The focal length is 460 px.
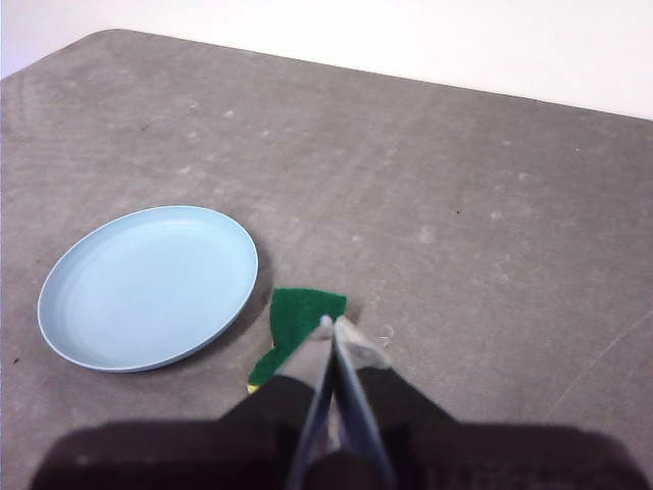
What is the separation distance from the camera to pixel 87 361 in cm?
39.2

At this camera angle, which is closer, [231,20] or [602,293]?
[602,293]

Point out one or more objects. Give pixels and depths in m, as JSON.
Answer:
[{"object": "sponge", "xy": [298, 323], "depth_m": 0.385}, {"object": "plate", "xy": [147, 286], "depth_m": 0.457}]

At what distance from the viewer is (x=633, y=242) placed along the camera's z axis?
1.590 ft

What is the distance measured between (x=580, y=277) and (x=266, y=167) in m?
0.38

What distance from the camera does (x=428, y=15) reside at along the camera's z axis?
0.68 m

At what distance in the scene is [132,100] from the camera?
0.73 m

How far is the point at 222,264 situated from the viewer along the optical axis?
1.544 ft

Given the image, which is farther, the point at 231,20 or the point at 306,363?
the point at 231,20

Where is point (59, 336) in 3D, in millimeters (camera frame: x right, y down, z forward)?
(-245, 83, 412)

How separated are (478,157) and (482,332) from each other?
271 millimetres

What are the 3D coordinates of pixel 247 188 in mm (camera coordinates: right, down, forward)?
(-108, -68, 567)

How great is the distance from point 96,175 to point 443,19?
52.8 centimetres

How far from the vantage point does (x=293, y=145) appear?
0.63 meters

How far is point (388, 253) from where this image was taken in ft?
1.59

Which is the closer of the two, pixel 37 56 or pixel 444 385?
pixel 444 385

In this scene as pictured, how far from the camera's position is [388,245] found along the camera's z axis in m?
0.49

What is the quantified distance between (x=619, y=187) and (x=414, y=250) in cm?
27.0
